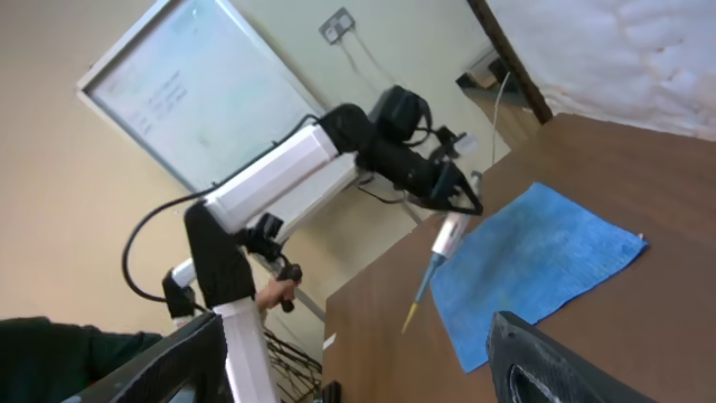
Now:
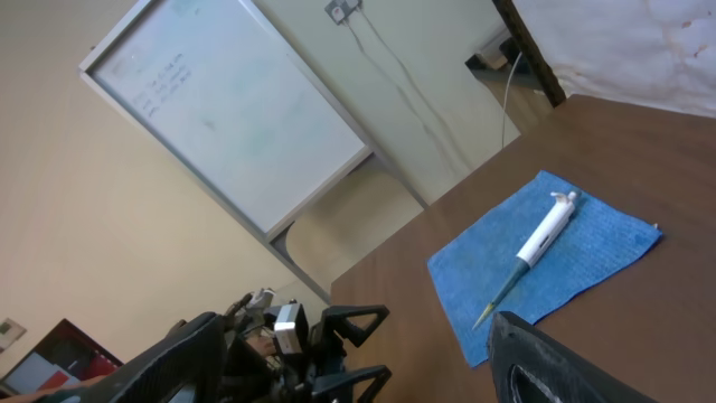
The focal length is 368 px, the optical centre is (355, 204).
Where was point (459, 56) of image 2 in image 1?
[449, 74]
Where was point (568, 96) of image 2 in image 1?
[555, 115]
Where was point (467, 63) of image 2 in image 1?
[457, 81]
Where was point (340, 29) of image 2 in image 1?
[333, 49]
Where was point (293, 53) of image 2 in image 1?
[288, 72]
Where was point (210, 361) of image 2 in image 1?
on the gripper
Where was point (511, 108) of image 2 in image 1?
[500, 124]
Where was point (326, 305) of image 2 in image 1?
[321, 322]
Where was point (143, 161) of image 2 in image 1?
[138, 178]
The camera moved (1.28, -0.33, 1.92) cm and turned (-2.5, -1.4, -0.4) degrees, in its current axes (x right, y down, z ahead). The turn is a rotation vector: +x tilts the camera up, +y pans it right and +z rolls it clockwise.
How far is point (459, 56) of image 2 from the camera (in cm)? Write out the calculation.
Same point in image 1: (449, 74)
Lens distortion: small
With the camera's turn undone = (449, 74) rotated by (2.5, 1.4, 0.4) degrees = (461, 55)
Disparity in x = 461 - 459 = 2 px, too small to triangulate
Depth ≈ 166.7 cm
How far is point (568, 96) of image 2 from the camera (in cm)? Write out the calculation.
Same point in image 1: (555, 115)
Lens distortion: small
With the camera's turn undone = (555, 115) rotated by (2.5, 1.4, 0.4) degrees = (570, 98)
Disparity in x = 570 - 568 = 2 px, too small to triangulate
Depth ≈ 88.3 cm
